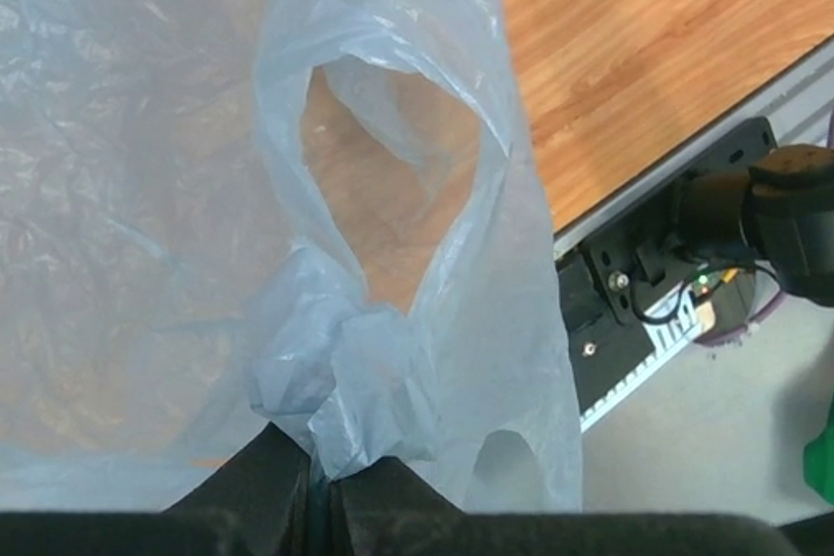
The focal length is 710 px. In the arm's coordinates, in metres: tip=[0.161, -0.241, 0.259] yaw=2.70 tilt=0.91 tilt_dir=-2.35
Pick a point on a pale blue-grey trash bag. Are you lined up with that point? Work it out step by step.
Pale blue-grey trash bag: pixel (98, 306)
Going straight down, the gripper lands at: (319, 377)
Error right in the image ≈ -0.026 m
Error up in the image ≈ 0.002 m
Image right, in the arm's axes = (cos(yaw), sin(yaw)) = (cos(2.70), sin(2.70)) = (-0.904, 0.427)
Image up, in the arm's axes = (-sin(yaw), cos(yaw)) = (-0.427, -0.904)
Move = error right × image right + error up × image up = -0.026 × (-0.904, 0.427) + 0.002 × (-0.427, -0.904) = (0.023, -0.013) m
Target = tip + move = (0.161, -0.241) + (0.023, -0.013) = (0.184, -0.254) m
Length of the move = √(0.023² + (-0.013)²) = 0.026 m
Lined up (within 0.02 m)? 0.026 ≥ 0.02, so no
